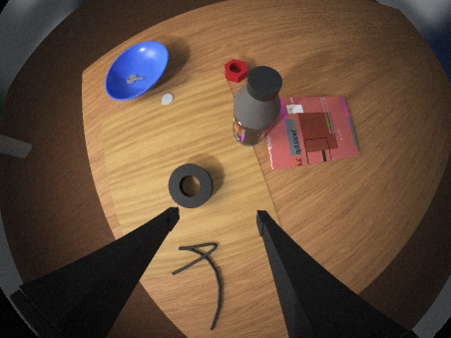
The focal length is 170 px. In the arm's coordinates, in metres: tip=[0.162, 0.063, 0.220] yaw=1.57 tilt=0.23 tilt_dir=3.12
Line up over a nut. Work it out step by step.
Nut: pixel (237, 66)
Where the gripper would land: (225, 196)
Gap right in the picture ~ 0.015 m
Gap up in the picture ~ 0.233 m
Picture right, in the arm's axes = (cos(yaw), sin(yaw)) = (cos(1.57), sin(1.57)) = (0.001, 1.000)
Picture up, in the arm's axes = (-sin(yaw), cos(yaw)) = (-1.000, 0.001)
Move = gap right * picture right + gap up * picture up = 0.015 * (0.001, 1.000) + 0.233 * (-1.000, 0.001) = (-0.233, 0.015) m
New position = tip + move = (0.162, 0.063) + (-0.233, 0.015) = (-0.071, 0.078) m
Distance to move = sqrt((-0.233)**2 + 0.015**2) = 0.233 m
Already lined up (within 0.02 m)? 0.233 >= 0.02, so no
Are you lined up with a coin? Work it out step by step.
Coin: pixel (167, 99)
Where the gripper would land: (225, 196)
Gap right in the picture ~ -0.113 m
Gap up in the picture ~ 0.165 m
Picture right, in the arm's axes = (cos(yaw), sin(yaw)) = (cos(1.57), sin(1.57)) = (0.001, 1.000)
Picture up, in the arm's axes = (-sin(yaw), cos(yaw)) = (-1.000, 0.001)
Move = gap right * picture right + gap up * picture up = -0.113 * (0.001, 1.000) + 0.165 * (-1.000, 0.001) = (-0.165, -0.113) m
New position = tip + move = (0.162, 0.063) + (-0.165, -0.113) = (-0.003, -0.050) m
Distance to move = sqrt((-0.165)**2 + (-0.113)**2) = 0.200 m
Lined up (within 0.02 m)? 0.200 >= 0.02, so no
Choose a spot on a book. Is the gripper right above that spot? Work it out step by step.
Book: pixel (310, 132)
Where the gripper would land: (225, 196)
Gap right in the picture ~ 0.141 m
Gap up in the picture ~ 0.106 m
Picture right, in the arm's axes = (cos(yaw), sin(yaw)) = (cos(1.57), sin(1.57)) = (0.001, 1.000)
Picture up, in the arm's axes = (-sin(yaw), cos(yaw)) = (-1.000, 0.001)
Move = gap right * picture right + gap up * picture up = 0.141 * (0.001, 1.000) + 0.106 * (-1.000, 0.001) = (-0.106, 0.141) m
New position = tip + move = (0.162, 0.063) + (-0.106, 0.141) = (0.056, 0.204) m
Distance to move = sqrt((-0.106)**2 + 0.141**2) = 0.176 m
Lined up (within 0.02 m)? 0.176 >= 0.02, so no
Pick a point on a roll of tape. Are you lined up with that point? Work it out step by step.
Roll of tape: pixel (178, 185)
Where the gripper would land: (225, 196)
Gap right in the picture ~ -0.071 m
Gap up in the picture ~ 0.014 m
Picture right, in the arm's axes = (cos(yaw), sin(yaw)) = (cos(1.57), sin(1.57)) = (0.001, 1.000)
Picture up, in the arm's axes = (-sin(yaw), cos(yaw)) = (-1.000, 0.001)
Move = gap right * picture right + gap up * picture up = -0.071 * (0.001, 1.000) + 0.014 * (-1.000, 0.001) = (-0.014, -0.071) m
New position = tip + move = (0.162, 0.063) + (-0.014, -0.071) = (0.148, -0.008) m
Distance to move = sqrt((-0.014)**2 + (-0.071)**2) = 0.072 m
Lined up (within 0.02 m)? 0.072 >= 0.02, so no
